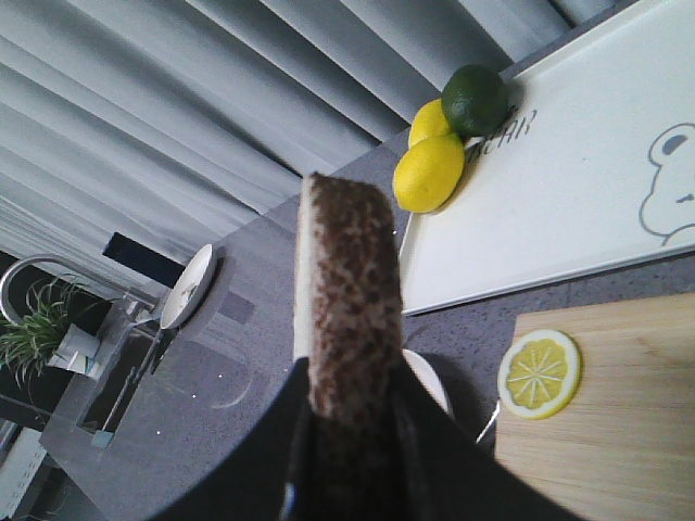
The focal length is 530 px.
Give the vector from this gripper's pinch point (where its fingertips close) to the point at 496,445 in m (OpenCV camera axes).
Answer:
(0.091, 0.089, 0.214)

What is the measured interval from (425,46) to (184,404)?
675 millimetres

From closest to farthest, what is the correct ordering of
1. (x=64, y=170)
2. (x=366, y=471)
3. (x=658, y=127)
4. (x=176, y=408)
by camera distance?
(x=366, y=471)
(x=658, y=127)
(x=176, y=408)
(x=64, y=170)

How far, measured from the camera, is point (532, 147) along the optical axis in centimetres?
49.1

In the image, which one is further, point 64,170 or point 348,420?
point 64,170

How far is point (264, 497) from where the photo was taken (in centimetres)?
6.6

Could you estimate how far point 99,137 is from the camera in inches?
43.38

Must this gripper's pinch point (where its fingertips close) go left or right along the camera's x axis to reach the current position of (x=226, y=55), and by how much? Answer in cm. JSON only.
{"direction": "left", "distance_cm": 16.9}

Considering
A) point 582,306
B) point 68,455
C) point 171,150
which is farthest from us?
point 68,455

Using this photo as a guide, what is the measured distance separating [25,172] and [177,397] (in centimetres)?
80.0

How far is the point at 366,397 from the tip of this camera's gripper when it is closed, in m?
0.03

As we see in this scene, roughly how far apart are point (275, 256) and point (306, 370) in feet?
2.67

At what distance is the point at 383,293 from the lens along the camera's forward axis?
95 millimetres

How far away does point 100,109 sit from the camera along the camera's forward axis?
98.3cm

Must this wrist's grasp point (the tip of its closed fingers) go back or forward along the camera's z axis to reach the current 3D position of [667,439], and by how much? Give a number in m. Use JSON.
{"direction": "forward", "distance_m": 0.143}

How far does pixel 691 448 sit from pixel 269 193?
877 mm

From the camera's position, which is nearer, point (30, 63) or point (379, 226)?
point (379, 226)

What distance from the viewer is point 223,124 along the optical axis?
0.93 m

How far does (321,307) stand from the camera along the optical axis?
9.3cm

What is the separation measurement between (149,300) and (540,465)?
4.750ft

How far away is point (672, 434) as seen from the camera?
0.26 meters

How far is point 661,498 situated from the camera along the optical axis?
248 millimetres

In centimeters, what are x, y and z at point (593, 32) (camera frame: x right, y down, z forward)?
(22.8, -19.8, 49.4)

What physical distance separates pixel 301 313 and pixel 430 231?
1.510 ft

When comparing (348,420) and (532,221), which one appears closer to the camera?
(348,420)

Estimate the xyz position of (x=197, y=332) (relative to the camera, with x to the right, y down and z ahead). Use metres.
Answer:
(-0.293, 0.169, 1.067)

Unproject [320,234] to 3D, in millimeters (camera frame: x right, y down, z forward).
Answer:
(-4, -2, 99)
